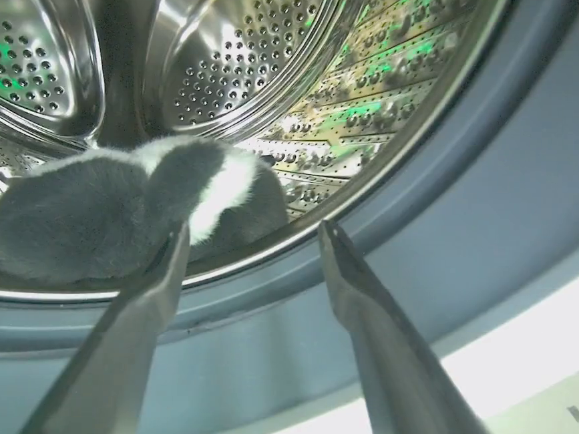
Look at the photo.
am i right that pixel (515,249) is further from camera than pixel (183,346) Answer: no
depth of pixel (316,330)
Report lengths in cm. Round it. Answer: 17 cm
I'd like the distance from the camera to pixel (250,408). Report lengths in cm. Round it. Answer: 15 cm
